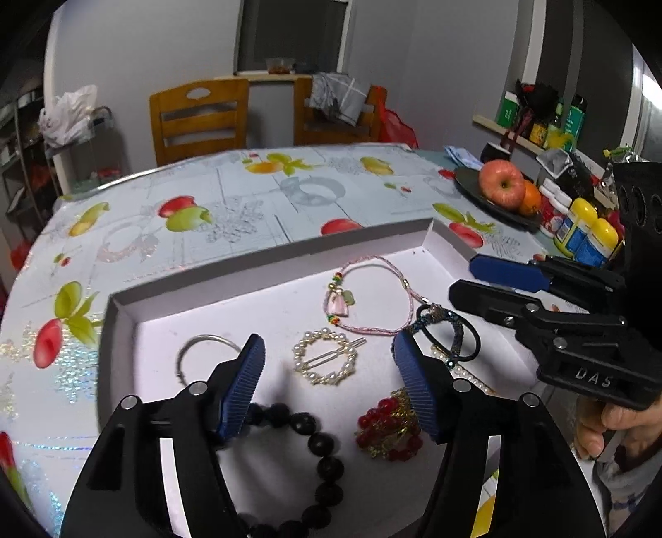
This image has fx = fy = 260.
### If the apple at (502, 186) and the round pearl hair clip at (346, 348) are sorted by x with reverse=False, which ends up last, the apple or the round pearl hair clip?
the apple

### If the image were rotated 90 degrees clockwise, would the round pearl hair clip be below or above the apple?
above

### Is it correct to say that the round pearl hair clip sits nearer to the camera than the apple?
yes

### Suppose another picture is butted against this photo's right edge. Is the dark plate at (465, 176) nearer that shared border than the opposite edge?
yes

